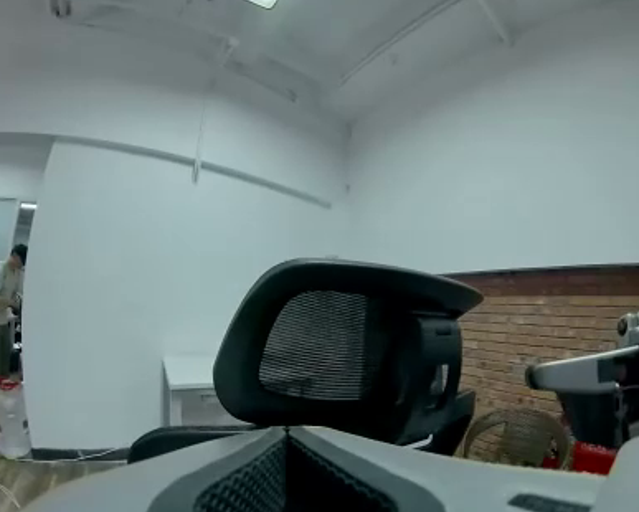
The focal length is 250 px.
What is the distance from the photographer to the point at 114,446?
1004mm

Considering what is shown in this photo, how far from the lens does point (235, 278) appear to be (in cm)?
177.7

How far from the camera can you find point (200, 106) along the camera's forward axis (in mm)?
1772

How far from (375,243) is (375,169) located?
2.371 ft

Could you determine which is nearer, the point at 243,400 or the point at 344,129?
the point at 243,400

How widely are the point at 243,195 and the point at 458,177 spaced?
1.592 m

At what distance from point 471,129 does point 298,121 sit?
1.492 metres

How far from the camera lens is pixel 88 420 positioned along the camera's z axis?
0.950 metres

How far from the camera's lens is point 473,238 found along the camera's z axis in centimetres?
159.2

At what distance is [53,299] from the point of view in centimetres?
99.5

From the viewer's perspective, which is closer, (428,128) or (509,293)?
(509,293)

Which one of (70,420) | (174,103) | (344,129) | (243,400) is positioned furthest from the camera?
(344,129)

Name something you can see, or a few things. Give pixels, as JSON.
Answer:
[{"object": "headrest", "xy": [329, 341]}]

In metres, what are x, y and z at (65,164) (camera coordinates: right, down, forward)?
(-1.602, -0.700, 1.139)

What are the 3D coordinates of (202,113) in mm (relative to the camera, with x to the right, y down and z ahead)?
(-876, -1170, 1773)

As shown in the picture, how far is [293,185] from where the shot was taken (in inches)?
86.70

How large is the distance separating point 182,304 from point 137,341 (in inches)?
15.25

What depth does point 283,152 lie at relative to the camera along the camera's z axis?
2190 millimetres
